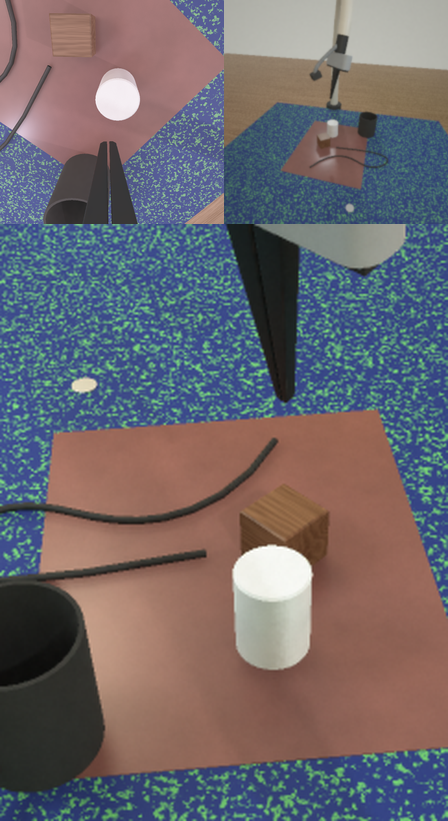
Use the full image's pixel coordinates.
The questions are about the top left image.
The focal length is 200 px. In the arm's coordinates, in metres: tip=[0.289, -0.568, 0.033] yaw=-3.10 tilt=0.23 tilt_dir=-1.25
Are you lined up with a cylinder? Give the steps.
Cylinder: pixel (117, 95)
Going straight down, the gripper lands at: (113, 86)
Gap right in the image ≈ 0.005 m
Gap up in the image ≈ -0.009 m
Image right, in the arm's axes = (cos(yaw), sin(yaw)) = (cos(-3.10), sin(-3.10)) = (-0.999, -0.042)
Image up, in the arm's axes = (-sin(yaw), cos(yaw)) = (0.042, -0.999)
Move = gap right × image right + gap up × image up = 0.005 × (-0.999, -0.042) + (-0.009) × (0.042, -0.999) = (-0.005, 0.009) m
New position = tip + move = (0.289, -0.568) + (-0.005, 0.009) = (0.284, -0.559) m
Length of the move = √((-0.005)² + 0.009²) = 0.010 m
Lined up (within 0.02 m)? 0.010 < 0.02, so yes
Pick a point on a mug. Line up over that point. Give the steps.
Mug: pixel (72, 189)
Going straight down, the gripper lands at: (113, 86)
Gap right in the image ≈ -0.050 m
Gap up in the image ≈ -0.125 m
Image right, in the arm's axes = (cos(yaw), sin(yaw)) = (cos(-3.10), sin(-3.10)) = (-0.999, -0.042)
Image up, in the arm's axes = (-sin(yaw), cos(yaw)) = (0.042, -0.999)
Move = gap right × image right + gap up × image up = -0.050 × (-0.999, -0.042) + (-0.125) × (0.042, -0.999) = (0.045, 0.127) m
New position = tip + move = (0.289, -0.568) + (0.045, 0.127) = (0.334, -0.441) m
Length of the move = √(0.045² + 0.127²) = 0.135 m
Lined up to begin with (within 0.02 m)? 0.135 ≥ 0.02, so no
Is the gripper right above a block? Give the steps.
Block: pixel (73, 35)
Going straight down, the gripper lands at: (113, 86)
Gap right in the image ≈ -0.043 m
Gap up in the image ≈ 0.050 m
Image right, in the arm's axes = (cos(yaw), sin(yaw)) = (cos(-3.10), sin(-3.10)) = (-0.999, -0.042)
Image up, in the arm's axes = (-sin(yaw), cos(yaw)) = (0.042, -0.999)
Move = gap right × image right + gap up × image up = -0.043 × (-0.999, -0.042) + 0.050 × (0.042, -0.999) = (0.045, -0.048) m
New position = tip + move = (0.289, -0.568) + (0.045, -0.048) = (0.334, -0.616) m
Length of the move = √(0.045² + (-0.048)²) = 0.066 m
Lined up (within 0.02 m)? 0.066 ≥ 0.02, so no
